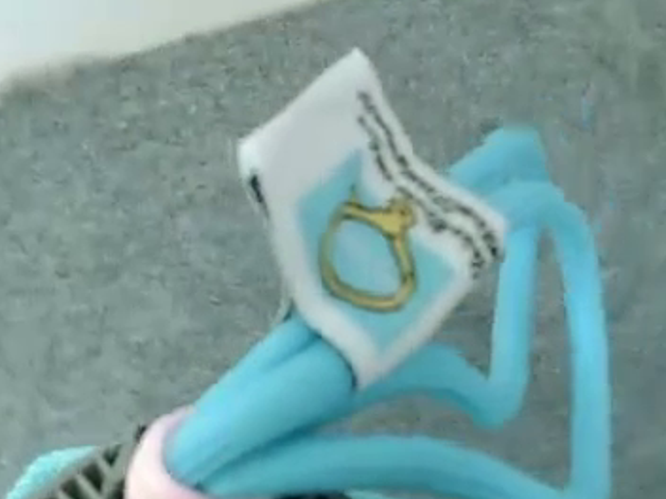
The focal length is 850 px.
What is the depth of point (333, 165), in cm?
9.5
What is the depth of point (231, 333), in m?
0.330
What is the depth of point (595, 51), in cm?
36.1
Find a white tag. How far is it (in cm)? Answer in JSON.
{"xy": [381, 242], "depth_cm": 9.8}
